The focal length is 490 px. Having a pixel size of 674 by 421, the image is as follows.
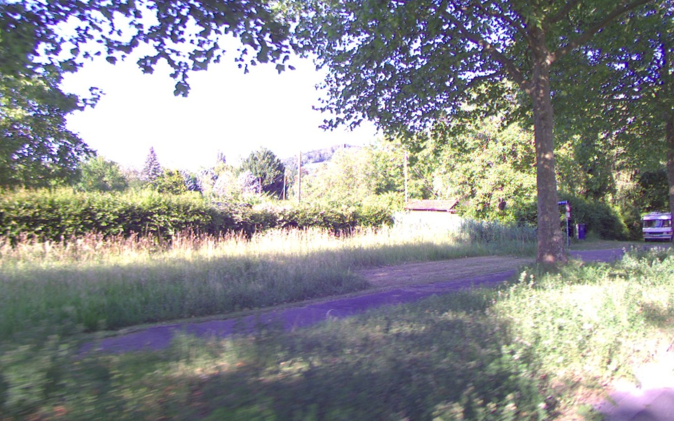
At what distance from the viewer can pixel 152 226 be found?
19.0 m

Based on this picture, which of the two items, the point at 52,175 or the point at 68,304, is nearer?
the point at 68,304

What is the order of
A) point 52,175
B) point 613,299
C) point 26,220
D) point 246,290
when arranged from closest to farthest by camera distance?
point 613,299 → point 246,290 → point 26,220 → point 52,175

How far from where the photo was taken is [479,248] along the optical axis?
28.6 metres

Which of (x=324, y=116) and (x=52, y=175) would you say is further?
(x=52, y=175)

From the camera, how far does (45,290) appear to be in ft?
39.5

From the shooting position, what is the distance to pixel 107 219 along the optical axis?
1759 centimetres

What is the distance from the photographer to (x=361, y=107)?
1469 centimetres

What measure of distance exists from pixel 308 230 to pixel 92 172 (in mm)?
25633

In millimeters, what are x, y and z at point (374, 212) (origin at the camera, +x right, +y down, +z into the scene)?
(2440, 119, 32867)

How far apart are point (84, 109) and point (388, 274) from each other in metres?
13.4

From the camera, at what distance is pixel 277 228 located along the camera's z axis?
25191 mm

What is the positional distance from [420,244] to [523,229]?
371 inches

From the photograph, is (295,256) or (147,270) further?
(295,256)

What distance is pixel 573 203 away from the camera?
123ft

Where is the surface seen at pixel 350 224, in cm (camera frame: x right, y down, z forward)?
(85, 85, 3179)

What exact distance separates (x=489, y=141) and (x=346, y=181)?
1446 inches

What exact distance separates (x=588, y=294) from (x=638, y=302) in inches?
24.5

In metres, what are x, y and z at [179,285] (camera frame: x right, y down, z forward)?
(-4.43, 2.03, 13.48)

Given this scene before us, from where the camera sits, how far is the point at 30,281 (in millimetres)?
11947

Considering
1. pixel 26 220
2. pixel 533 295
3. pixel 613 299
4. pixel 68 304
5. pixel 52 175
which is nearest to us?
pixel 613 299

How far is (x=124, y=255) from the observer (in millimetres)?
15930

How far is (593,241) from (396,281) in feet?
84.7
